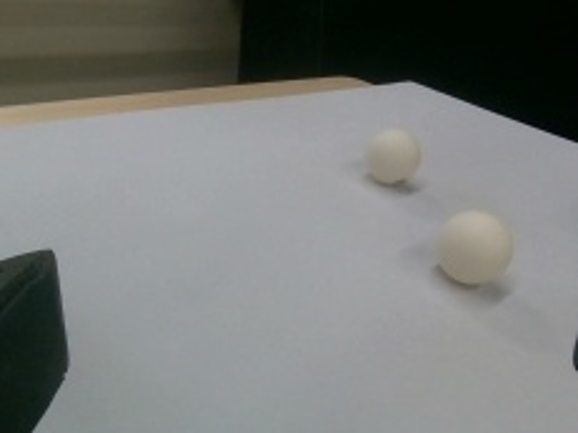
width (the small cream-white smooth ball at (476, 239)): 36 millimeters
